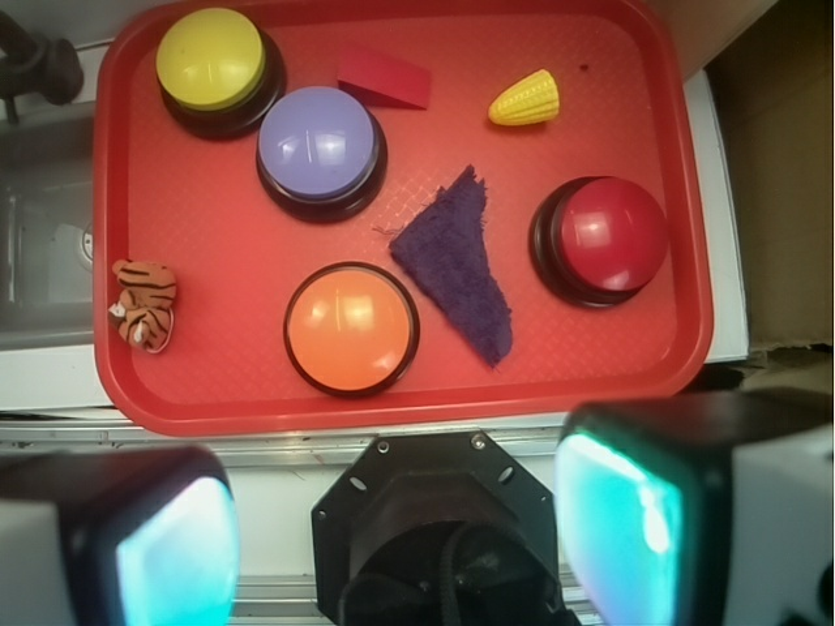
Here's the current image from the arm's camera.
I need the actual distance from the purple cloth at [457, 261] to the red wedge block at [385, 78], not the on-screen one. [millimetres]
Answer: Approximately 138 mm.
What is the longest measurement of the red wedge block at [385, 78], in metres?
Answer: I'd say 0.064 m.
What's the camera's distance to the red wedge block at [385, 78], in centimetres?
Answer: 29.3 cm or so.
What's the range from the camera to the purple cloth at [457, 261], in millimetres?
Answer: Roughly 282 mm from the viewpoint.
